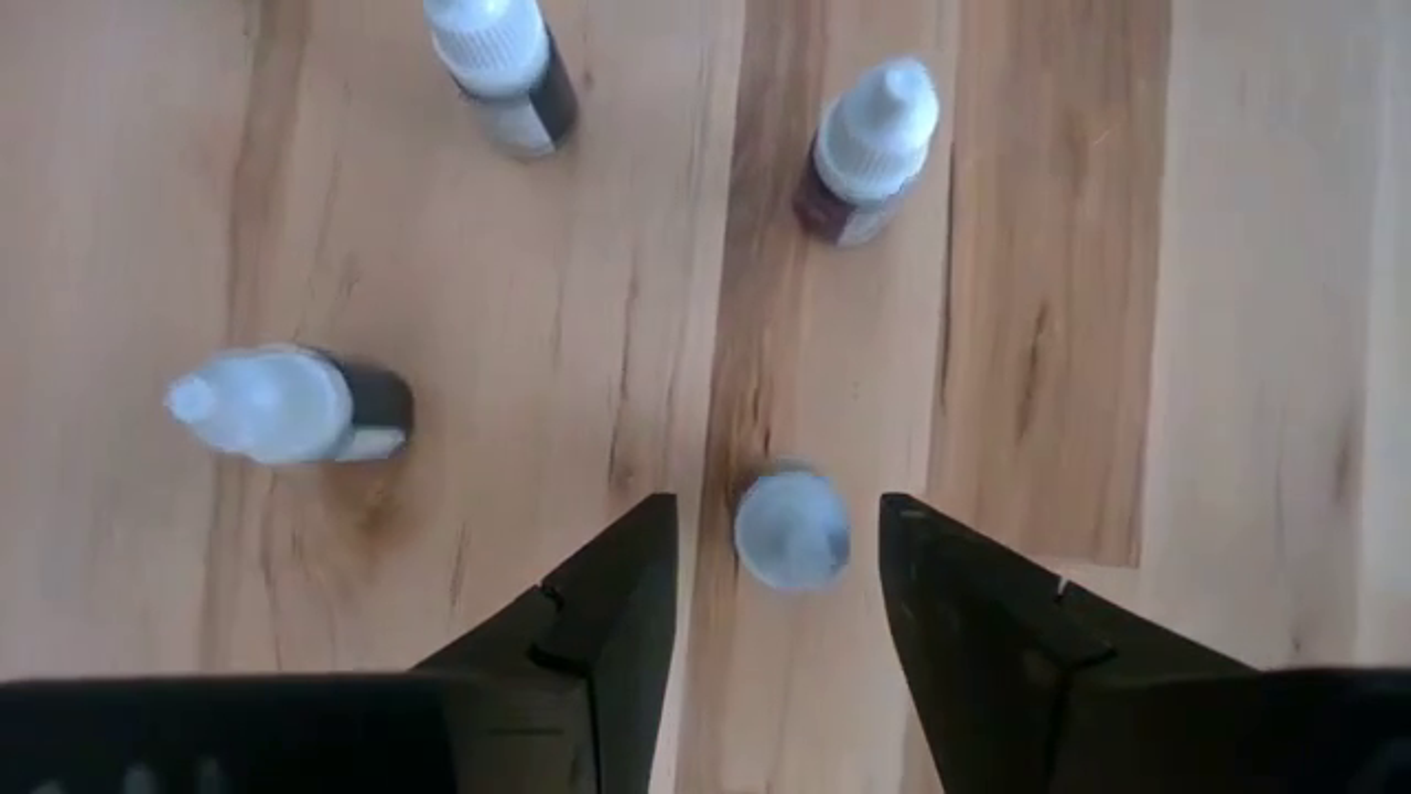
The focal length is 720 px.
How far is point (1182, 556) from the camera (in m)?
0.142
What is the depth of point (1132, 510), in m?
0.142
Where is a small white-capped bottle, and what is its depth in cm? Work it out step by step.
Pixel: (281, 404)
Edge pixels: (286, 347), (291, 461)
Size in pixels = √((291 - 286)² + (461 - 347)²) = 114 px
Physical size ≈ 1.7 cm
Depth = focal length · physical size / size in pixels = 720 · 1.7 / 114 = 10.7 cm
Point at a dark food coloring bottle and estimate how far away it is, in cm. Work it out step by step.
Pixel: (869, 146)
Edge pixels: (820, 128), (919, 171)
Size in pixels = √((919 - 820)² + (171 - 128)²) = 108 px
Physical size ≈ 1.7 cm
Depth = focal length · physical size / size in pixels = 720 · 1.7 / 108 = 11.3 cm
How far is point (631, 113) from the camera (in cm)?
14.3
